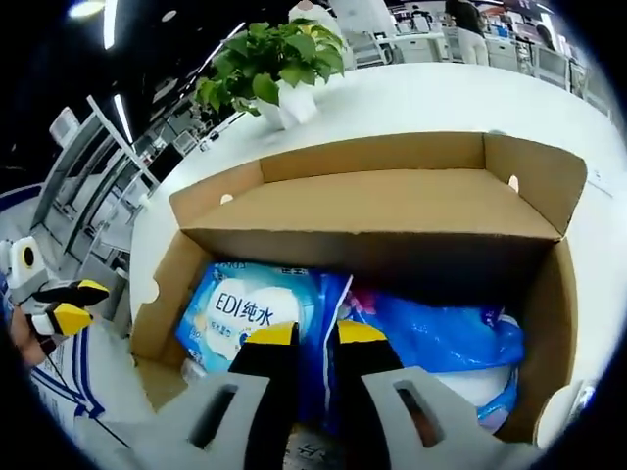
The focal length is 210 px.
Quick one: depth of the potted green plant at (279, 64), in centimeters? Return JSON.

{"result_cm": 31.6}

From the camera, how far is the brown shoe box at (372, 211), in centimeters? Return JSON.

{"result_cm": 10.5}

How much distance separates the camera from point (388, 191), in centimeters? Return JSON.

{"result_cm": 13.3}

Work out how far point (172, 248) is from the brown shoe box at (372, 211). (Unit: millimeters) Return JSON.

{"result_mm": 192}

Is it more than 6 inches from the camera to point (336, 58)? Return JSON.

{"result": true}

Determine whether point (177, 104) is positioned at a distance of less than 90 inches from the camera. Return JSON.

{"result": false}

